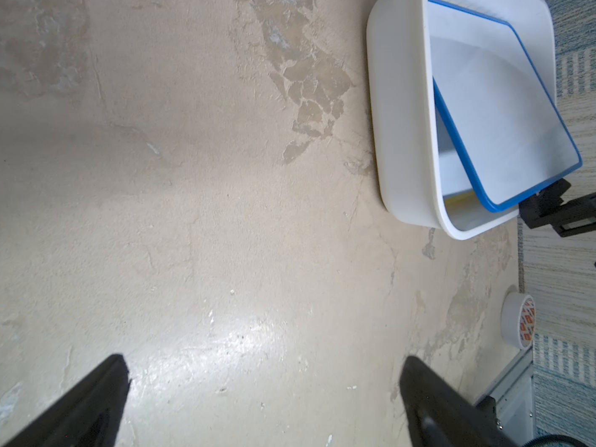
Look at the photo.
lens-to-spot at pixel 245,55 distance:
8.4 inches
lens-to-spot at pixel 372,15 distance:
10.5 inches
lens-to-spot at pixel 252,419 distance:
9.1 inches
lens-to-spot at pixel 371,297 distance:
12.6 inches
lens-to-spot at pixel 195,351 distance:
7.9 inches
